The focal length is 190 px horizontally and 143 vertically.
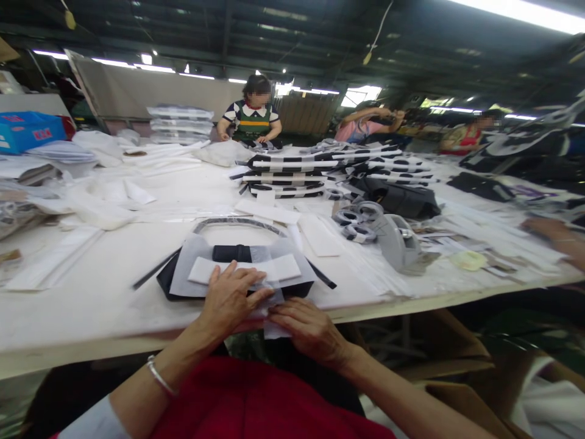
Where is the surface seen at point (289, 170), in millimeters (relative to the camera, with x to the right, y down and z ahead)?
(-17, -239, 694)

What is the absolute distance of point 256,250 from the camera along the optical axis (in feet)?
1.483

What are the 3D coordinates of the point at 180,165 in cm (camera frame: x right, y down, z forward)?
(-60.1, -38.5, 89.4)

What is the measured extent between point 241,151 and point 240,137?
25.69 inches

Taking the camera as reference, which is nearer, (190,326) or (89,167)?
(190,326)

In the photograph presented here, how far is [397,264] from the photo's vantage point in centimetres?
56.5

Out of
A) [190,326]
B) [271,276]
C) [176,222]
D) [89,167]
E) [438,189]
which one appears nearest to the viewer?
[190,326]

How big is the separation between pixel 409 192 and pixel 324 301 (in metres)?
0.578

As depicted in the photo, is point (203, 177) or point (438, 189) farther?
point (438, 189)

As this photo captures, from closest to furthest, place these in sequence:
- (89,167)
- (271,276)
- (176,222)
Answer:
(271,276) → (176,222) → (89,167)

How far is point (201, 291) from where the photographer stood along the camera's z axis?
0.325m

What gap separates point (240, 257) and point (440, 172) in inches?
57.54

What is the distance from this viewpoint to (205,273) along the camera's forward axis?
35.6cm

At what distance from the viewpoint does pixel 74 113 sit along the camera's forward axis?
9.319 feet

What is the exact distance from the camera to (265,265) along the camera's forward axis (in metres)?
0.407

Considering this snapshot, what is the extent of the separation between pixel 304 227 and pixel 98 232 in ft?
1.920

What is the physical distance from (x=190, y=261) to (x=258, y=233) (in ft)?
0.703

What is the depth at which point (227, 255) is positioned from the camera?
42.3 centimetres

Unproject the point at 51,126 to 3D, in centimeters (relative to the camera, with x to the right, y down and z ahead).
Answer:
(-97.6, -50.6, 54.9)

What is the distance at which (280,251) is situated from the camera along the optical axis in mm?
443

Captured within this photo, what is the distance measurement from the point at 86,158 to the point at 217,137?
3.127 feet

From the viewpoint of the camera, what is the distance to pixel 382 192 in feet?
2.448

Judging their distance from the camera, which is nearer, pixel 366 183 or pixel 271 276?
pixel 271 276
